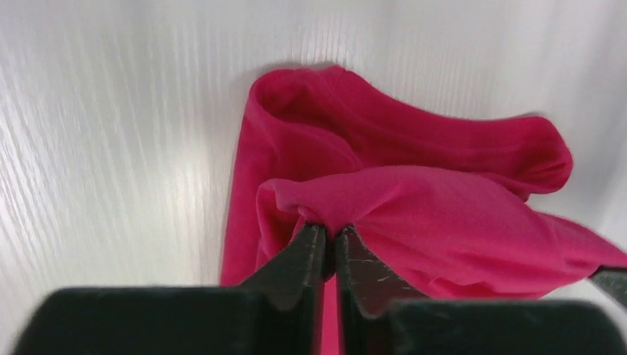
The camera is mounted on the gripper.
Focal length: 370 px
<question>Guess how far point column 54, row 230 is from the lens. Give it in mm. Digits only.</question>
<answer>192</answer>
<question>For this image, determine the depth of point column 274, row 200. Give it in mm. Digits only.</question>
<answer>172</answer>
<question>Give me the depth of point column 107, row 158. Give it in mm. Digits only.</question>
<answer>185</answer>
